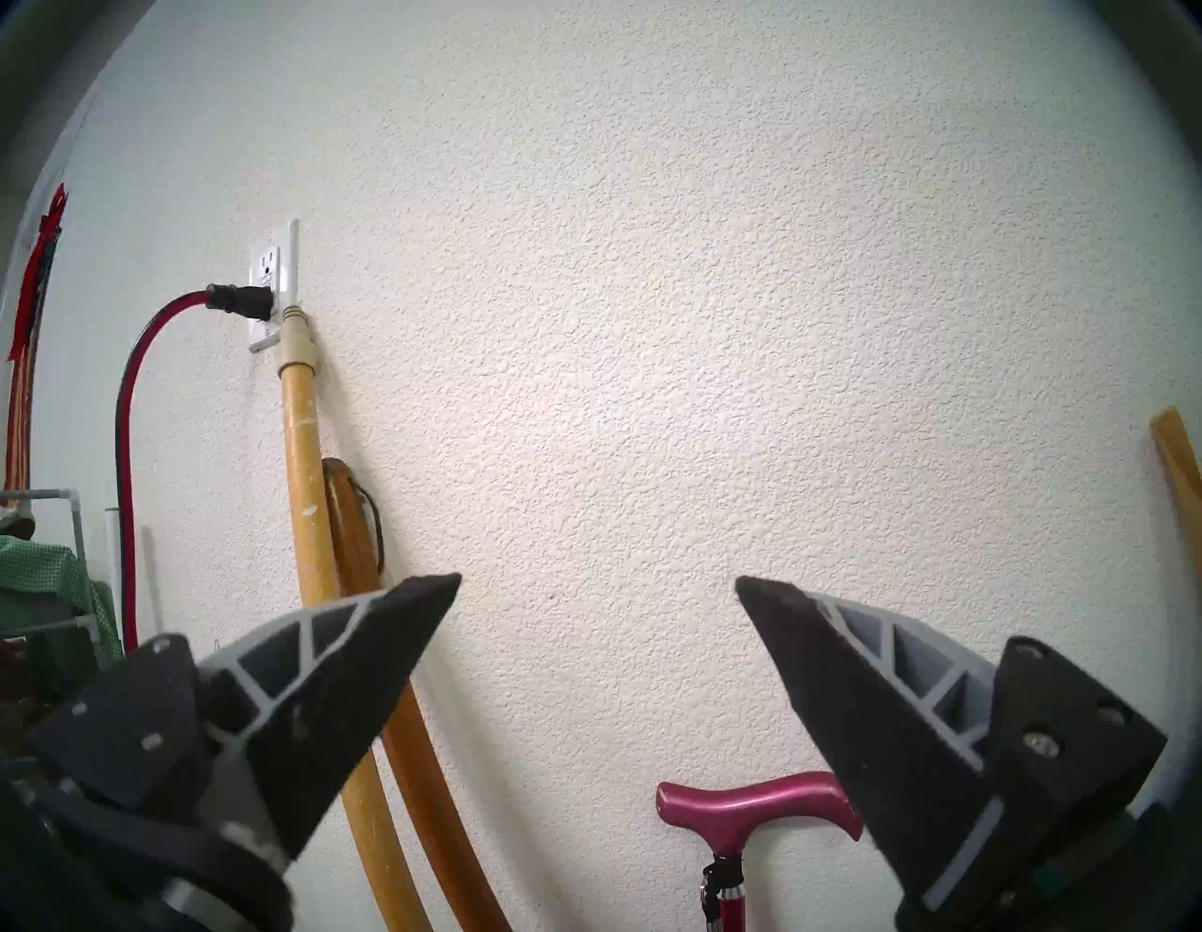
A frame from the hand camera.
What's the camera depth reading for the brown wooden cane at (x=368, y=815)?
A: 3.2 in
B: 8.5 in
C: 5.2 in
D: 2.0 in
B

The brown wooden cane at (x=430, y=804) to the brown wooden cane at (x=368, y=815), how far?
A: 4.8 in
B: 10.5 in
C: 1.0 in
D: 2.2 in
D

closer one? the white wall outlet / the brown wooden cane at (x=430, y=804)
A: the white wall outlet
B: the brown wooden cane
B

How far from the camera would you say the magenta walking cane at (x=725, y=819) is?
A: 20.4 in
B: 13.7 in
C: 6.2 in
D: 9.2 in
D

